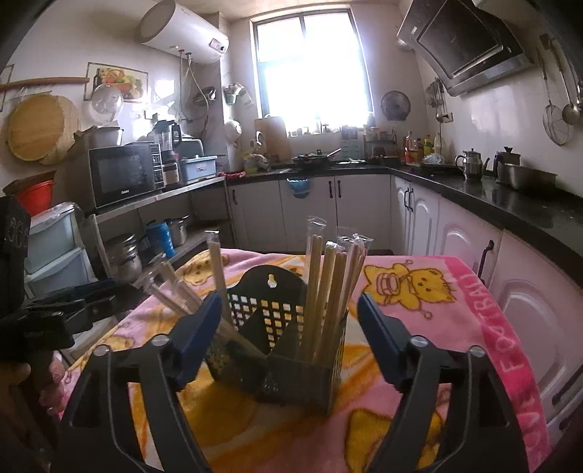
**Question:** Report the depth difference of the point at [318, 116] with respect to the point at [333, 301]. Give it in meters. Reply in plain English.
**Answer:** by 1.75 metres

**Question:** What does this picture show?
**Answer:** A black holder full of wooden-handled utensils stands on a pink and yellow floral tablecloth, with cabinets, a dark countertop and a bright window behind it.

**Question:** depth of the microwave near [124, 174]
Give it in meters. Reply in plain English.
**Answer:** 0.80 metres from the camera.

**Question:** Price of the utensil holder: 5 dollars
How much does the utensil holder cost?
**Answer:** 5 dollars

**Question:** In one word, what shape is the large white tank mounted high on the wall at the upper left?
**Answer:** Cylindrical

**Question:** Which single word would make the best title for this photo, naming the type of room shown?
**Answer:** Kitchen

